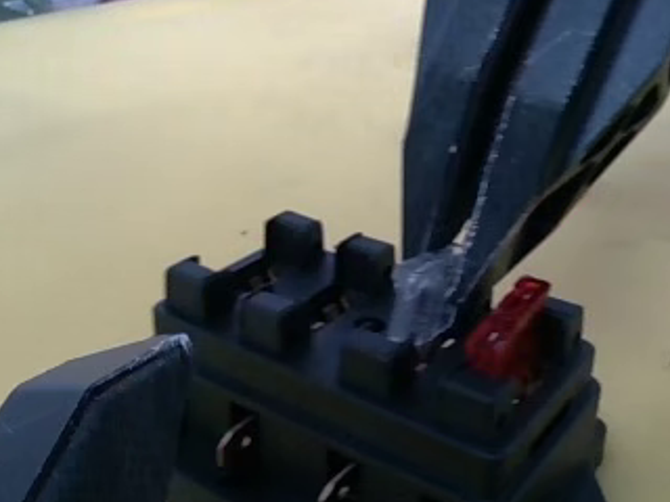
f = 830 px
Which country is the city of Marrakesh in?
Marrakesh is in Morocco.
Camera distance of the whitish-grey fuse seen at (423, 291)? Answer in meters.
0.117 m
Say the depth of the red fuse seen at (505, 331). Answer in meters.
0.106 m
Give an estimate of the distance between the whitish-grey fuse seen at (423, 291) and the spot at (447, 120). Answer in meters.
0.025 m
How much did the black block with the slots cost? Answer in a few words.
Can't tell from the photo.
Is the spot at (530, 176) less than 0.14 m out from the lens? Write 1 for yes and 0 for no.
1
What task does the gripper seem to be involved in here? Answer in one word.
Assembly
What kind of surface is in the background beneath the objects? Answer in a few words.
A plain pale yellow surface.
